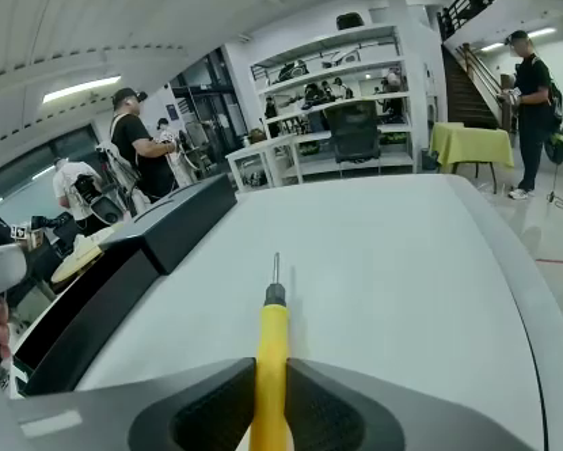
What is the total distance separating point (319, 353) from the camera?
12.1 cm

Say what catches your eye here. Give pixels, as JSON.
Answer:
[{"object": "screwdriver", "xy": [272, 330]}]

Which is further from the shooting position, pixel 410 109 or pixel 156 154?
pixel 410 109

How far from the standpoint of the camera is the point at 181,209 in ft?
0.97

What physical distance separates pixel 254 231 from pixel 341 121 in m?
2.16

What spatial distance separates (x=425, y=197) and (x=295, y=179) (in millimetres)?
3259

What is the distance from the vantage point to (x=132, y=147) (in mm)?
1316

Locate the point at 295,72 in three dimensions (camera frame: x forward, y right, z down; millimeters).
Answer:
(2520, 192, -2059)

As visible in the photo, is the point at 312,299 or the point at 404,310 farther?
the point at 312,299

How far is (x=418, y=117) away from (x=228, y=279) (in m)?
3.29

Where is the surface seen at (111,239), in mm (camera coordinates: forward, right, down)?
(263, -263, 13)

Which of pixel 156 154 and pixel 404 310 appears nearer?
pixel 404 310

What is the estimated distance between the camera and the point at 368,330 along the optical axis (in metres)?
0.13

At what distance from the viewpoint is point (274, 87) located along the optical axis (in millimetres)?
2645

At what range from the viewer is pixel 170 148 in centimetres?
149.2

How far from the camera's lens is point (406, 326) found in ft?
0.40

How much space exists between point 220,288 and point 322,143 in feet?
12.86

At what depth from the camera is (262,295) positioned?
0.18 m
